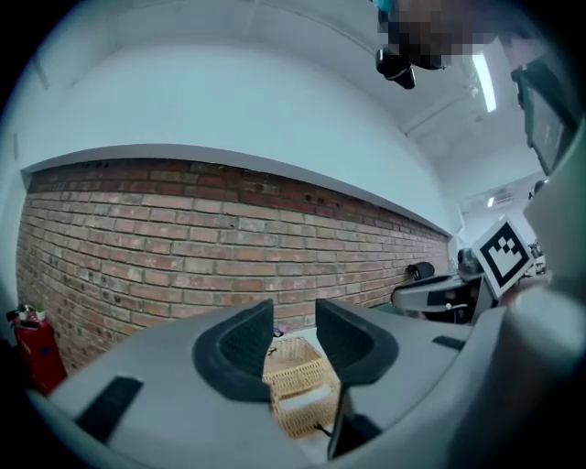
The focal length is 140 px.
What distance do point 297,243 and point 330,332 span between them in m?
0.53

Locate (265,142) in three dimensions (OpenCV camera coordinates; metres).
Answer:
(-0.108, -0.354, 0.472)

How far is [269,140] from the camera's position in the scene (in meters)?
0.48

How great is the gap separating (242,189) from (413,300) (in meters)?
0.63

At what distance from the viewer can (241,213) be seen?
1.756 feet

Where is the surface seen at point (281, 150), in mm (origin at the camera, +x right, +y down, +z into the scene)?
(-48, -326, 492)

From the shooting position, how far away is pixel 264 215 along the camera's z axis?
572 mm

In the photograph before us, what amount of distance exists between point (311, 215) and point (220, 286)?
1.643 feet

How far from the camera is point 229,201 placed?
20.64 inches

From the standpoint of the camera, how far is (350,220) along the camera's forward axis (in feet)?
2.51

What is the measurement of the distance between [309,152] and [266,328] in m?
0.63

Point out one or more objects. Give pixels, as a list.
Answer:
- box (298,376)

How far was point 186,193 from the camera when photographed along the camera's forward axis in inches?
18.08

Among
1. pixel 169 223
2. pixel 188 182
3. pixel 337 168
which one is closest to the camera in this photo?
pixel 169 223

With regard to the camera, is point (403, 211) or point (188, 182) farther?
point (403, 211)

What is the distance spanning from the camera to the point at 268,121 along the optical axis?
0.49 m

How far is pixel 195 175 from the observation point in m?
0.48

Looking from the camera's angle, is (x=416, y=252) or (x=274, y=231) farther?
(x=416, y=252)
